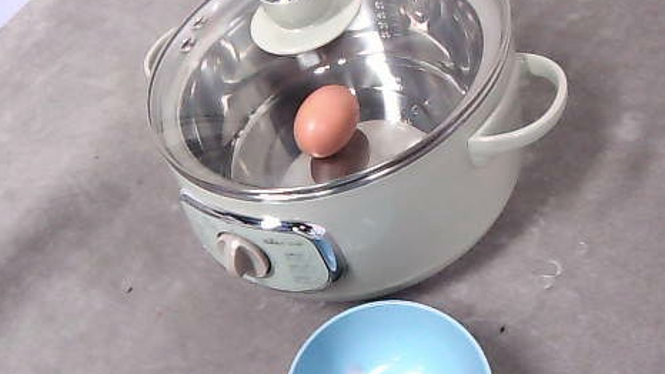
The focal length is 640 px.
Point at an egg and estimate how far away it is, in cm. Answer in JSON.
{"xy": [328, 113], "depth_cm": 45.4}
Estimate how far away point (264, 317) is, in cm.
48.6
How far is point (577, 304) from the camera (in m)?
0.415
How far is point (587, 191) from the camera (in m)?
0.455
